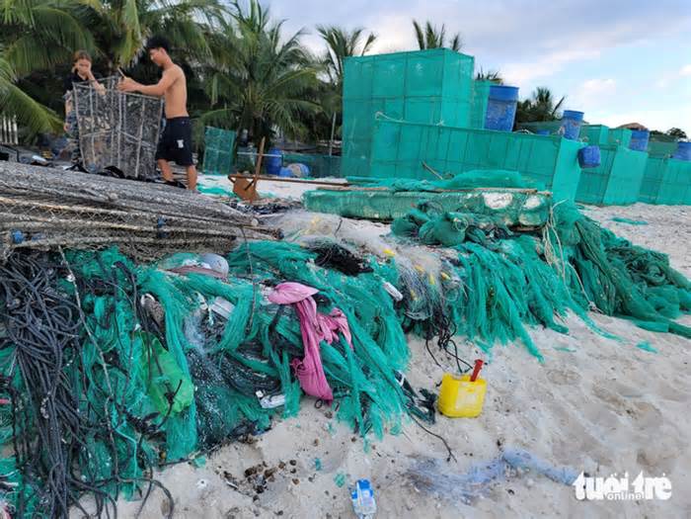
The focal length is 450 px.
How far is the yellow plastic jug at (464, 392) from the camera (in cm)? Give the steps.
Endpoints: (476, 359), (476, 417)
Real span ≈ 35.0 cm
Span in the image = 417 - 359 = 58 px
Distance from the camera = focal length * real span / span in the image = 450 * 35.0 / 58 = 271.6 cm
